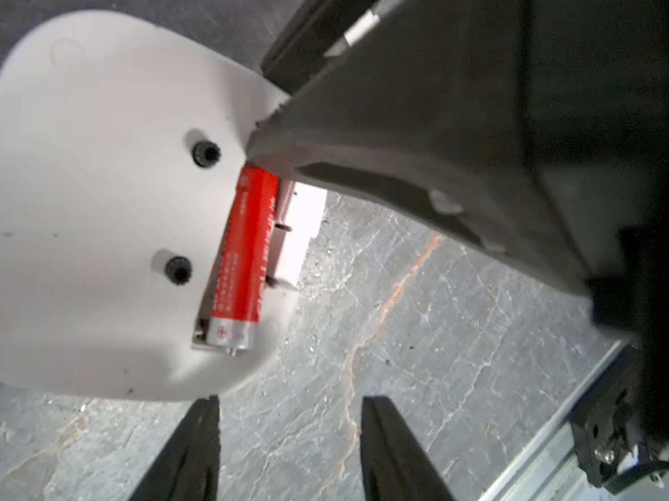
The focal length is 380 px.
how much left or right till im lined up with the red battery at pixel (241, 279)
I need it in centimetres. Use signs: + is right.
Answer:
-1.1
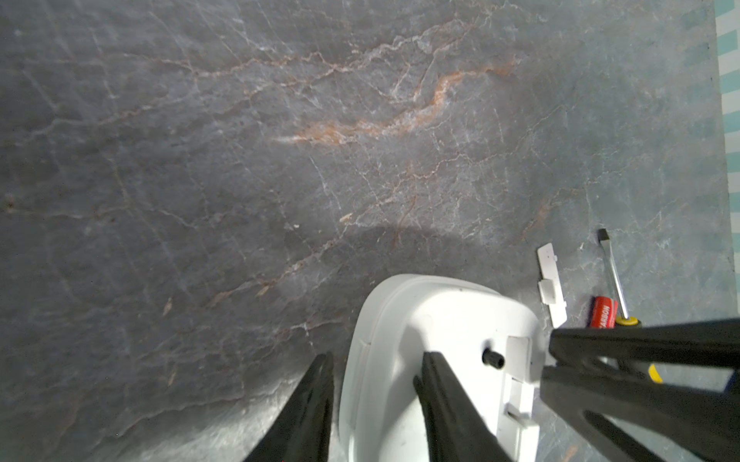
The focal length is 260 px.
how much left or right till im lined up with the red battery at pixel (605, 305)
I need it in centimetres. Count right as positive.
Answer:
18.4
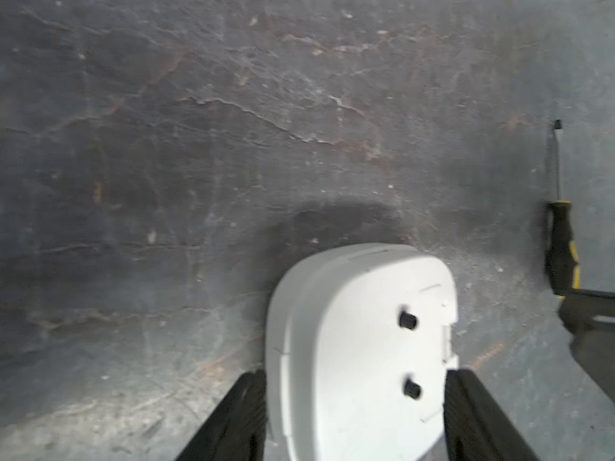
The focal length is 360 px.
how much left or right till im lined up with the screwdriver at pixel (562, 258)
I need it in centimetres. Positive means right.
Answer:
19.3
